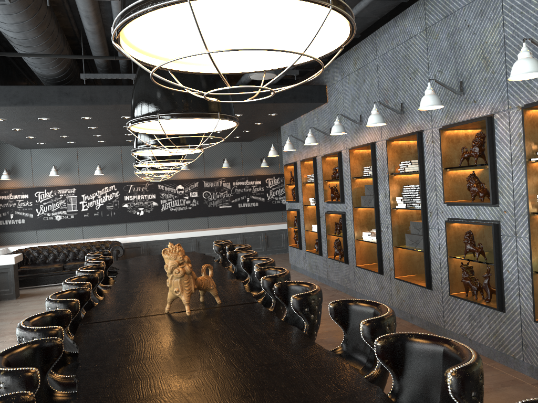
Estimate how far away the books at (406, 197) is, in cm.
589.8
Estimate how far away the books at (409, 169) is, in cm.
589.0
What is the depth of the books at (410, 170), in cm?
586.4
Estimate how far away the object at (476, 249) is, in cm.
465.1
